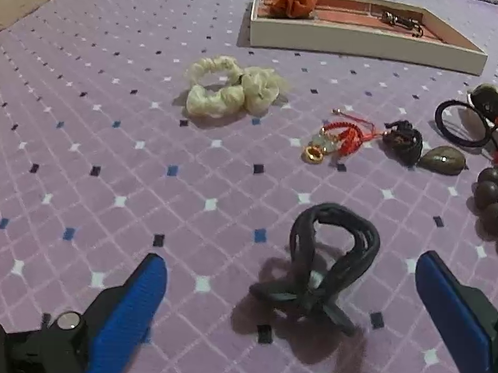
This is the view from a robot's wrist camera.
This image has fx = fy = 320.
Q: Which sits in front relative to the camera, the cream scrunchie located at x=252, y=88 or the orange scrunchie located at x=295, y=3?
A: cream scrunchie
